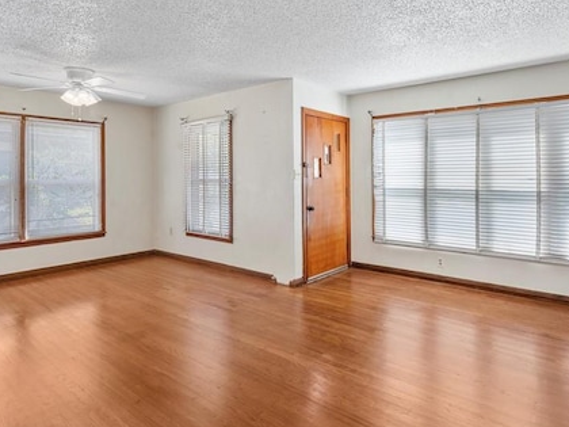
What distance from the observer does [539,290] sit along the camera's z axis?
3.94 m

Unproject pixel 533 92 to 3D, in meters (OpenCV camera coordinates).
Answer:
(2.71, -1.32, 3.79)

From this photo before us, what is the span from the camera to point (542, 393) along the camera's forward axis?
2285mm

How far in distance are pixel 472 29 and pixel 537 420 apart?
2740 millimetres

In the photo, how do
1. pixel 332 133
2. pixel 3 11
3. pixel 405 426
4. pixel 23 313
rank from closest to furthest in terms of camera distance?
pixel 405 426
pixel 3 11
pixel 23 313
pixel 332 133

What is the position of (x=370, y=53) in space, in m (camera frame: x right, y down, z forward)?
(0.85, -1.57, 3.47)

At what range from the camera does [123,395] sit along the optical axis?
8.08ft

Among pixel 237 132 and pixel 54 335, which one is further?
pixel 237 132

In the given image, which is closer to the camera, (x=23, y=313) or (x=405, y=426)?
(x=405, y=426)

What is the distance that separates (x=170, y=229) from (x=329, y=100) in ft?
11.4

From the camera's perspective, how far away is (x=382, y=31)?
2923mm

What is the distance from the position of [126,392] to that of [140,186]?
464cm

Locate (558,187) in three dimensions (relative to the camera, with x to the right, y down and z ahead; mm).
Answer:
(2885, -276, 3708)

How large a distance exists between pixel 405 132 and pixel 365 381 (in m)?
3.38

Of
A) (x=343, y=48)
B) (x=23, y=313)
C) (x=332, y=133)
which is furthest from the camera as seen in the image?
(x=332, y=133)

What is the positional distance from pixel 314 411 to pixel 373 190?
3523 mm

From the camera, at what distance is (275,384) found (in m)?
2.52

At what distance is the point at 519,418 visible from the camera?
2.07 metres

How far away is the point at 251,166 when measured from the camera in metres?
5.06

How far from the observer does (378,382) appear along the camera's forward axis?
97.8 inches

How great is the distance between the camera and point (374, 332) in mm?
3248

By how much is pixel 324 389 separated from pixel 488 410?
3.14ft
